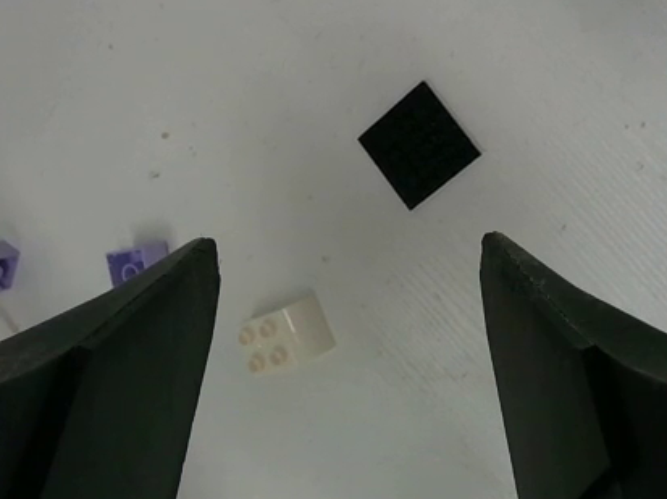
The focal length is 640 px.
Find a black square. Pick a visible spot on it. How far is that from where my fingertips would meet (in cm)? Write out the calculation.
Where the fingertips would meet: at (349, 252), depth: about 14.9 cm
Black square: at (417, 144), depth: about 32.7 cm
Ahead = object depth - fingertip depth = 32.7 - 14.9 = 17.8 cm
Right of the fingertips: about 2.9 cm
Down from the fingertips: about -3.2 cm
Total distance = sqrt(ahead^2 + right^2 + down^2) = sqrt(17.8^2 + 2.9^2 + (-3.2)^2) = 18.3 cm
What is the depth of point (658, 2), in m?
0.277
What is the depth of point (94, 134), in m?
0.417
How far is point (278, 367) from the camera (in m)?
0.351
